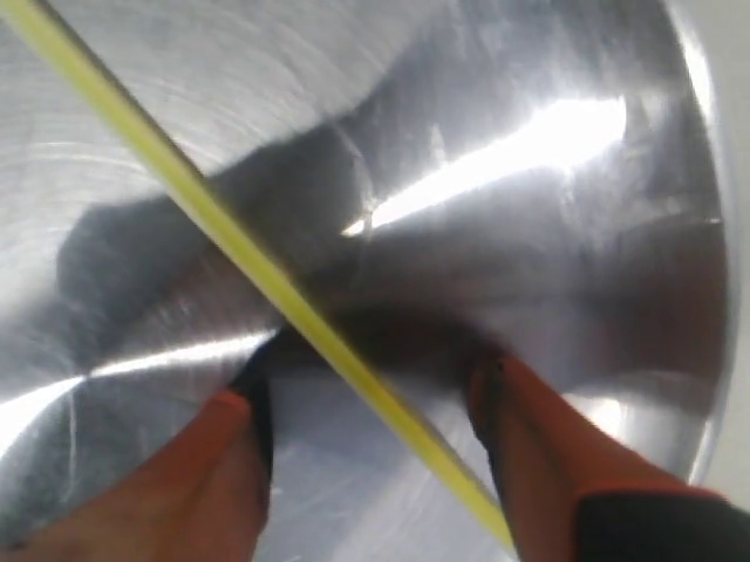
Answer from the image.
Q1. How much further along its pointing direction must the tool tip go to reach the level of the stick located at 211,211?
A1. 0.005 m

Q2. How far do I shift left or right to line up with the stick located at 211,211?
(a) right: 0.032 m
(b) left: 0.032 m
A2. b

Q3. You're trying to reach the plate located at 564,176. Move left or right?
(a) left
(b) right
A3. b

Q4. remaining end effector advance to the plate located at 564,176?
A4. 0.010 m

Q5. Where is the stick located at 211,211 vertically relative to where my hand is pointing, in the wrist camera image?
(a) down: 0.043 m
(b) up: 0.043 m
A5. b

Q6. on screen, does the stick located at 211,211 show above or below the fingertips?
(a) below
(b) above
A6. b

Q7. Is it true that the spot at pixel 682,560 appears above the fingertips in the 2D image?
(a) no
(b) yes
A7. a

